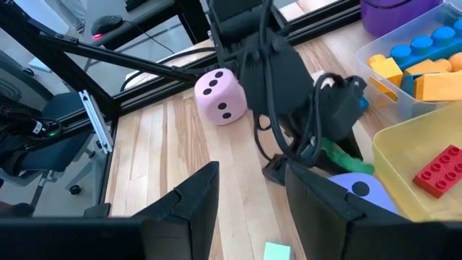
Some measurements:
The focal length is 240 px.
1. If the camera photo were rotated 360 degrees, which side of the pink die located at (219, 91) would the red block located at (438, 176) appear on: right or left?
right
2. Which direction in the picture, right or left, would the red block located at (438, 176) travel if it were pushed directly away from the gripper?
right
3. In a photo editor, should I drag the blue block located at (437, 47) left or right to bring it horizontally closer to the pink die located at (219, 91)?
left
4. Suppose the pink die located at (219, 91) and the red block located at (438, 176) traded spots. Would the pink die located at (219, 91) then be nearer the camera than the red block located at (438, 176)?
yes
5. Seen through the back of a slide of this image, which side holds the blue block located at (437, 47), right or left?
left
